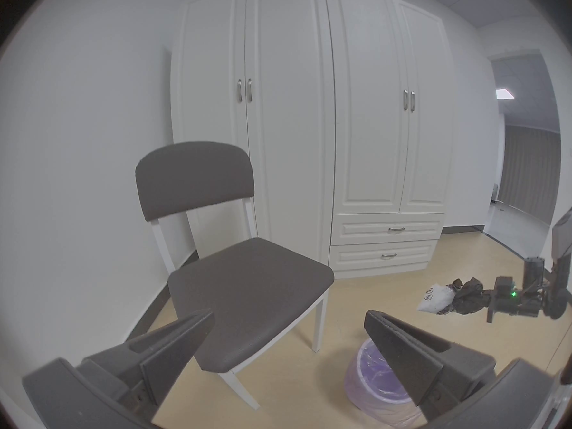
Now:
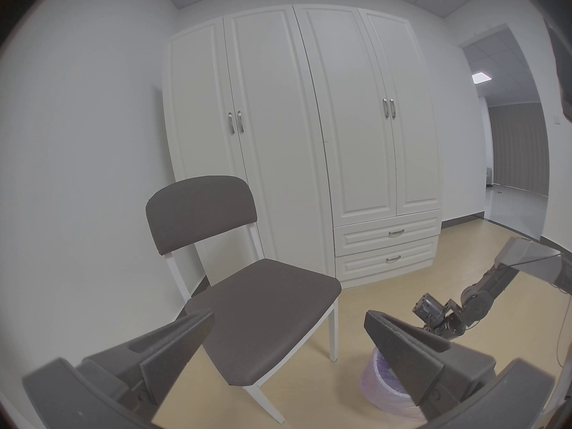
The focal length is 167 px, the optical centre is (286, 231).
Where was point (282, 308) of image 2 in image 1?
[269, 292]
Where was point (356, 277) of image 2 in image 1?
[349, 269]
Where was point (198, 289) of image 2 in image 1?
[186, 263]
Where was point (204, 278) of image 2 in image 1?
[194, 252]
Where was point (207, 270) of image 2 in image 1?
[197, 244]
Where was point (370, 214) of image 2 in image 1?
[373, 207]
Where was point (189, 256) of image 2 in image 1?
[181, 229]
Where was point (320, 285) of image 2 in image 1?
[313, 272]
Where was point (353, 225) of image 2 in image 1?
[354, 215]
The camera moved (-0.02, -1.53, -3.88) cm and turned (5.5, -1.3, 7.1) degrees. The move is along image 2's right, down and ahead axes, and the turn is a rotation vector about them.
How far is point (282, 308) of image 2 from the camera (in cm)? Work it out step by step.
Match in image 1: (269, 292)
Lens distortion: small
Corrected for the turn = (269, 292) rotated by (-5.5, 1.3, -7.1) degrees = (281, 312)
Parallax in y = 312 - 308 = 4 px, too small to triangulate
Estimated depth: about 40.4 cm
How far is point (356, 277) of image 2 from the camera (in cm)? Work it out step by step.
Match in image 1: (349, 269)
Lens distortion: small
Corrected for the turn = (349, 269) rotated by (-5.5, 1.3, -7.1) degrees = (360, 278)
Parallax in x = 360 - 356 = 4 px, too small to triangulate
Estimated depth: about 101.3 cm
